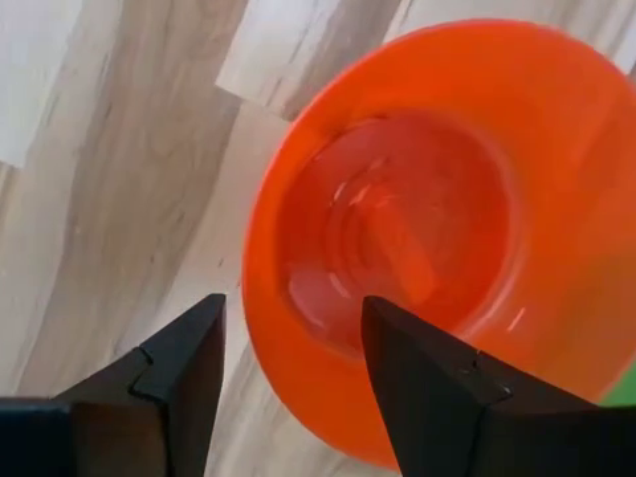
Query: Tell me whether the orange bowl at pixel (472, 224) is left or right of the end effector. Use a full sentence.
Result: Compared with the jaws, the orange bowl at pixel (472, 224) is off to the right.
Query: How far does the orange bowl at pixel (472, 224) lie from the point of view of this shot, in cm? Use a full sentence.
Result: The scene depth at the orange bowl at pixel (472, 224) is 15.9 cm.
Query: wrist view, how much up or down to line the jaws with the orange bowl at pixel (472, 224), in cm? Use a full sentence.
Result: The gripper's vertical error to the orange bowl at pixel (472, 224), expressed in its own frame, is 0.7 cm up.
